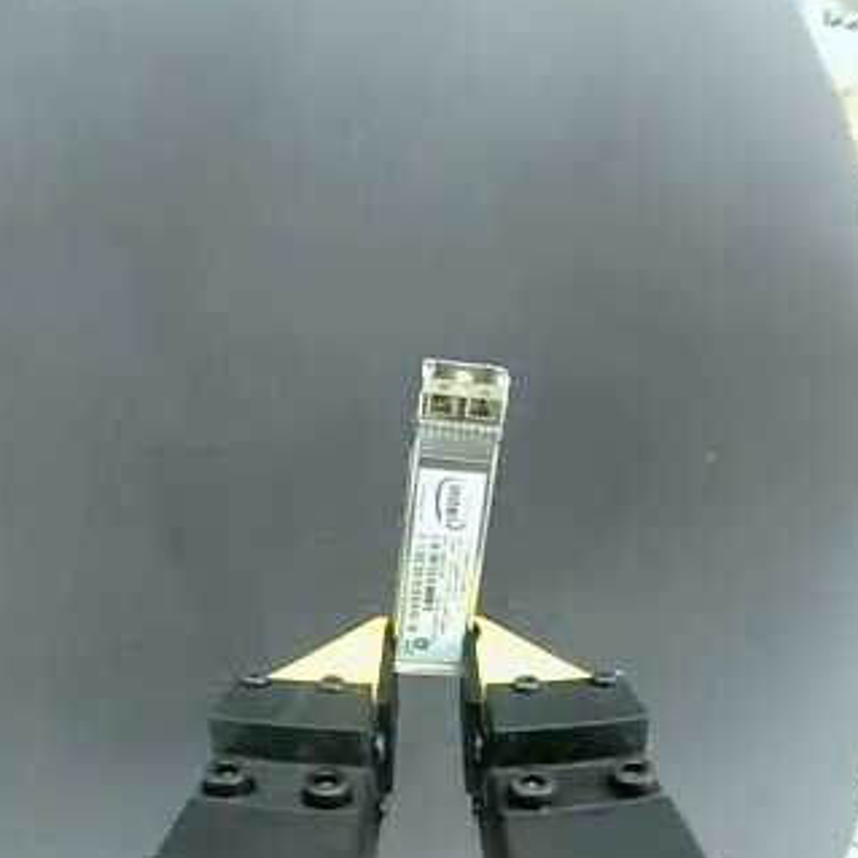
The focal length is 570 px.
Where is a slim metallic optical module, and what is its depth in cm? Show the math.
Position in the image: (463, 396)
Opposite edges: (407, 513), (484, 524)
Size in pixels = sqrt((484 - 407)^2 + (524 - 513)^2) = 78 px
Real size: about 1.3 cm
Depth = focal length * real size / size in pixels = 570 * 1.3 / 78 = 9.5 cm
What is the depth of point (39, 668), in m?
0.110
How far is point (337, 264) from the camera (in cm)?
14.3
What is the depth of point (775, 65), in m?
0.201
